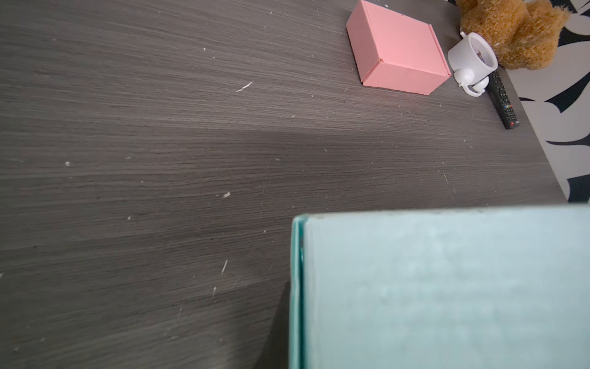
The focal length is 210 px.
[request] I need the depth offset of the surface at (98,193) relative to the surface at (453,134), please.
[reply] Approximately -20.4cm.
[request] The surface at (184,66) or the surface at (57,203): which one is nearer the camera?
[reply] The surface at (57,203).
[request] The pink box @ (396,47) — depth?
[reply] Estimated at 29.4cm.
